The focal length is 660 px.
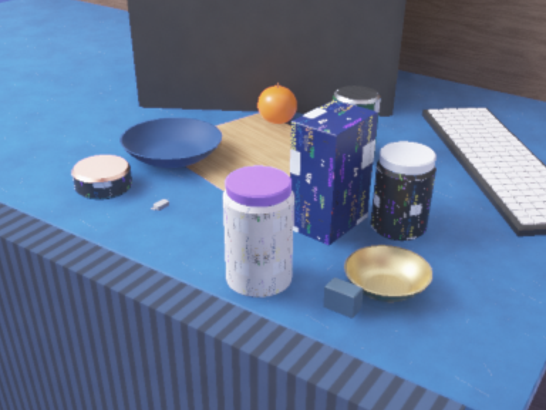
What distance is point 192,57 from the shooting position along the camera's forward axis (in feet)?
4.065

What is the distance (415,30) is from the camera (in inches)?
57.08

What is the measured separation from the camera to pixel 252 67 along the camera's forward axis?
1.241 m

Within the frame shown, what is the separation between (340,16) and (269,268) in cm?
60.3

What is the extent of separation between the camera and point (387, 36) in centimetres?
119.8

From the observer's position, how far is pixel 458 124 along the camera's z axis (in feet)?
3.935

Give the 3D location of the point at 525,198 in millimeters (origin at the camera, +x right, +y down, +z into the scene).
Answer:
(371, -9, 962)

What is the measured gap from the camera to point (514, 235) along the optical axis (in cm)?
90.5

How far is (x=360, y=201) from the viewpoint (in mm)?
910

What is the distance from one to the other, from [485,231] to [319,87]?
0.472 meters

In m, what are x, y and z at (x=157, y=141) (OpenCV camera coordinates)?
(-0.196, -0.106, 1.138)

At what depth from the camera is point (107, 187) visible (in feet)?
3.181

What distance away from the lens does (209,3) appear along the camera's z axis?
1.190m

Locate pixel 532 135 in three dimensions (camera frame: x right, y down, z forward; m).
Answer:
(0.473, -0.125, 1.201)
